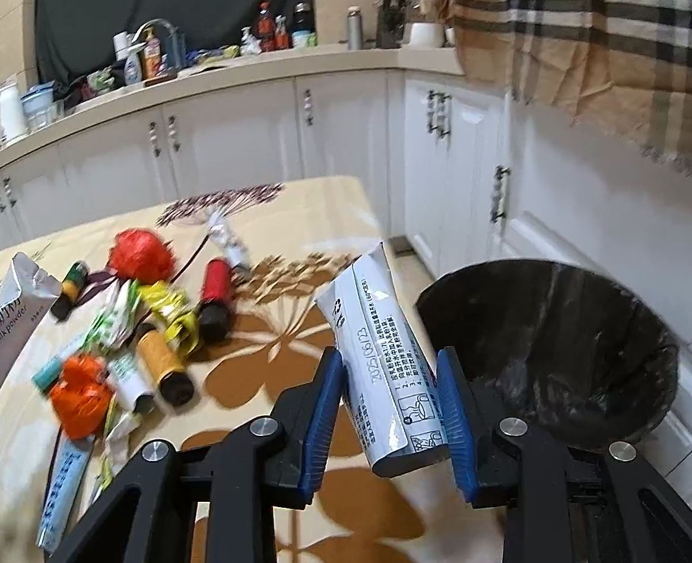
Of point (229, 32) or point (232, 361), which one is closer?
point (232, 361)

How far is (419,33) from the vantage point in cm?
108.4

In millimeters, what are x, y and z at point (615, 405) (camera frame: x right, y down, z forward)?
(298, 146, 312)

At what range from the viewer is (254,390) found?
0.662 feet

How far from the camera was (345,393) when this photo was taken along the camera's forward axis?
116 mm

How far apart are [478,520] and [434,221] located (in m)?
1.010

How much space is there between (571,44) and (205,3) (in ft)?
5.334

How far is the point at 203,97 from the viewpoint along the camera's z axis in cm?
97.0

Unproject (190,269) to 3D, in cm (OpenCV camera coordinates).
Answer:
(-14.5, -1.0, 31.9)

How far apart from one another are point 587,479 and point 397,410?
0.056 meters

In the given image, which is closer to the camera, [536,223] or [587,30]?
[587,30]

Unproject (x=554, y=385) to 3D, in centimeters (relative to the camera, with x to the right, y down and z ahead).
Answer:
(24.4, 12.8, 37.3)

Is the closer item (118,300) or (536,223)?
(118,300)

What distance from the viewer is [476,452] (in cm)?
6.9

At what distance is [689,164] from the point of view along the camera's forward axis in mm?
220

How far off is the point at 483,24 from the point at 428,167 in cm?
55.9

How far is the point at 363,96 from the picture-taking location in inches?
42.04

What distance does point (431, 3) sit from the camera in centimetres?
103.0

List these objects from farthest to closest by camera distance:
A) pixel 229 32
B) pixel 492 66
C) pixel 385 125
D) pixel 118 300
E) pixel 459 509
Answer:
1. pixel 229 32
2. pixel 385 125
3. pixel 492 66
4. pixel 118 300
5. pixel 459 509

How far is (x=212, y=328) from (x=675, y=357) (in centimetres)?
39.2

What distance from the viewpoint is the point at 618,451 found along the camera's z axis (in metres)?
0.057

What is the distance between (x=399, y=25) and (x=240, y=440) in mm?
1551

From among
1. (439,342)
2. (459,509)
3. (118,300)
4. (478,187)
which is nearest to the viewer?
(459,509)
